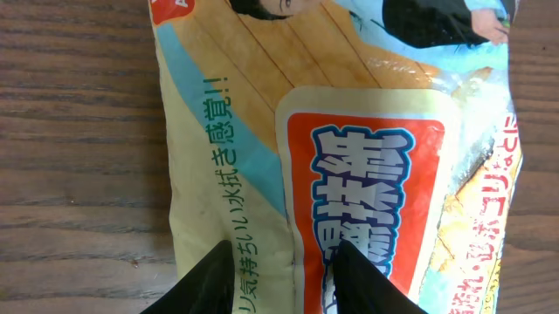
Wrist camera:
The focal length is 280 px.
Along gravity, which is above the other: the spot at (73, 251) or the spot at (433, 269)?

It's the spot at (433, 269).

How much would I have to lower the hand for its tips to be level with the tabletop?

I'd estimate 1 inch.

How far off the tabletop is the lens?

The camera is at 5 inches.

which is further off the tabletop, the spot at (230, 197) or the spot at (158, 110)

It's the spot at (230, 197).

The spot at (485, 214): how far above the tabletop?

It's 2 inches up.

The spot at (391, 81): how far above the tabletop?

Its height is 2 inches.

